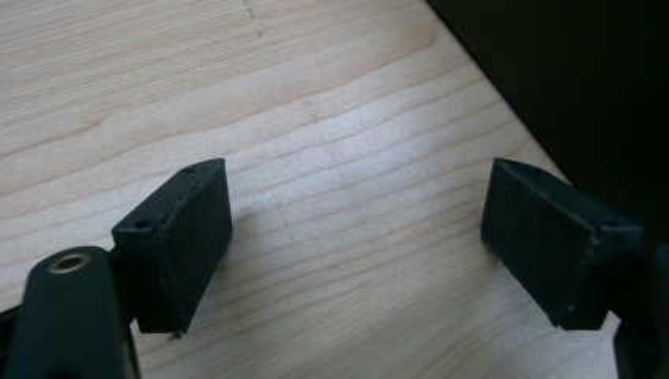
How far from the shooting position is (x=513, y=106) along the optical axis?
123 millimetres

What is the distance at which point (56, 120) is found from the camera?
4.62 inches

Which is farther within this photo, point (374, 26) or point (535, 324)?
point (374, 26)

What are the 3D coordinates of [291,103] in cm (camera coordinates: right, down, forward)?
(-1.6, -3.1, 12.3)

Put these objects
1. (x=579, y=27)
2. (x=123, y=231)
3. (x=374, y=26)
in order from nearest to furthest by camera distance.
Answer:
(x=123, y=231)
(x=579, y=27)
(x=374, y=26)

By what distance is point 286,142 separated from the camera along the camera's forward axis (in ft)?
0.381

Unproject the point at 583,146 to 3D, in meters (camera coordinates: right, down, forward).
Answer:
(0.074, -0.013, 0.102)

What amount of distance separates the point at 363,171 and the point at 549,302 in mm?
62

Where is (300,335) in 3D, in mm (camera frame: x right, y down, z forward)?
(-9, 39, 92)

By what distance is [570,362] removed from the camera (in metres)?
0.091

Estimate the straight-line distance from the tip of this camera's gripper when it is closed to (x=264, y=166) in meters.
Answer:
0.028

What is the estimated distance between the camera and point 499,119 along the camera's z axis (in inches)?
4.83

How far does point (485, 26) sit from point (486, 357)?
0.351 ft

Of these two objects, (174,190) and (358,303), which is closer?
(174,190)

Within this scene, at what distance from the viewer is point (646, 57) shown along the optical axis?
7.8 centimetres

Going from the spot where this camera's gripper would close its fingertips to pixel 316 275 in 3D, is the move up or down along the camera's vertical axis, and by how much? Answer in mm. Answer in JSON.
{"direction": "down", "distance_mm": 29}

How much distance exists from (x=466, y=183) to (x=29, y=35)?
0.571 ft

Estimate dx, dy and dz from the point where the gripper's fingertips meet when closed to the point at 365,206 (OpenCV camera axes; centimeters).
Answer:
(0.5, 1.0, 0.0)

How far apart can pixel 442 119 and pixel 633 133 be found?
53 mm

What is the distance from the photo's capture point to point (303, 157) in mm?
114

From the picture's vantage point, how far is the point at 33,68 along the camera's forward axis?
0.415ft

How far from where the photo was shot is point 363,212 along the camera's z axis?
0.107m

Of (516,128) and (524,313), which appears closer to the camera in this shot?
(524,313)

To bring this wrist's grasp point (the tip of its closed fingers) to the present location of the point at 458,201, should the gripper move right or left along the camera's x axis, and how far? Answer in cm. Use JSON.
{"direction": "right", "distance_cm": 3.5}

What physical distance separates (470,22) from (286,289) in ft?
0.373

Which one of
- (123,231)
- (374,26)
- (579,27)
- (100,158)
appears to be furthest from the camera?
(374,26)

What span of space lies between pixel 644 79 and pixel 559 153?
0.035 meters
